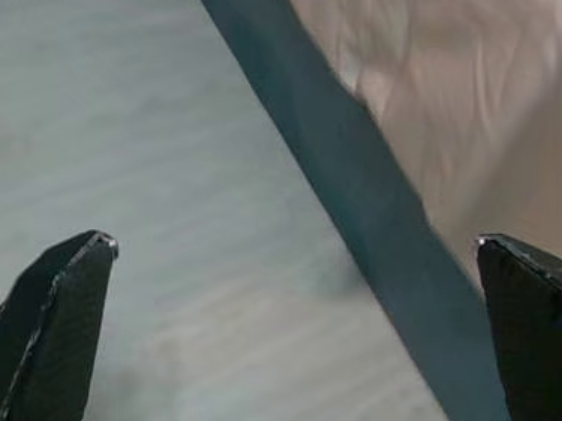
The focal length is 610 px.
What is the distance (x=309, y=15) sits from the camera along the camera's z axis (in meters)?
0.66

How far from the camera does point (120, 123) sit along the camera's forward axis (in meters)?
0.85

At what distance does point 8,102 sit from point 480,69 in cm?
65.2

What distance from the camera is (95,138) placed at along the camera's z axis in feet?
2.74

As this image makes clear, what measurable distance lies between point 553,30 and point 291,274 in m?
0.45

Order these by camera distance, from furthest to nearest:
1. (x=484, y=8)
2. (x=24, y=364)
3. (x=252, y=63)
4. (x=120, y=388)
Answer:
(x=252, y=63)
(x=120, y=388)
(x=484, y=8)
(x=24, y=364)

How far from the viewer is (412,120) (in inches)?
22.22

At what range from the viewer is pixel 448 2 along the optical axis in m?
0.49

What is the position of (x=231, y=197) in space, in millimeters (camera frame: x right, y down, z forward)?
(-68, -19, 828)

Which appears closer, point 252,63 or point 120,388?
point 120,388

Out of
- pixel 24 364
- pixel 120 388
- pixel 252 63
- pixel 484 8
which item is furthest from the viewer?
pixel 252 63

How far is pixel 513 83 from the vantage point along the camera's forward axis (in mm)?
456

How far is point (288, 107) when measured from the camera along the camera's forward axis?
2.815 ft

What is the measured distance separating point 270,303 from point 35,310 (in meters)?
0.69

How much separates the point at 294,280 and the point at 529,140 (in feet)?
1.31

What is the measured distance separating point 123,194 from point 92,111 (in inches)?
5.69

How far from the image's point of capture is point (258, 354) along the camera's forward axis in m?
0.72

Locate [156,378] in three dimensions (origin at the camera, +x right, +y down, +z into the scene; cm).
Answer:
(-13.9, 18.6, 68.0)

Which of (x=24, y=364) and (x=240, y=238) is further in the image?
(x=240, y=238)

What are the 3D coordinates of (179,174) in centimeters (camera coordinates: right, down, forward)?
(-14.0, -5.0, 83.0)

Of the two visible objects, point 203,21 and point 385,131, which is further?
point 203,21

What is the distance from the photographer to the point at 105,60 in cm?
91.0

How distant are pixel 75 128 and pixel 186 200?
0.628 ft
